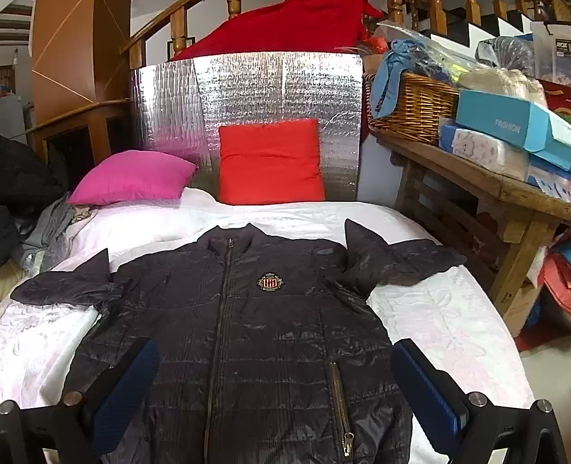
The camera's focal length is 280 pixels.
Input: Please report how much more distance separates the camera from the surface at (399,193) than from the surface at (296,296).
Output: 29.3 in
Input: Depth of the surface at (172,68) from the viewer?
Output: 37.8 in
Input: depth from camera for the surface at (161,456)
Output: 8.9 in
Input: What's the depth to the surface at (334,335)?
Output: 16.1 in
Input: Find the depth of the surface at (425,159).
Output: 28.9 in
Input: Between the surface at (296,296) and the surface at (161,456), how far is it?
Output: 13.8 in
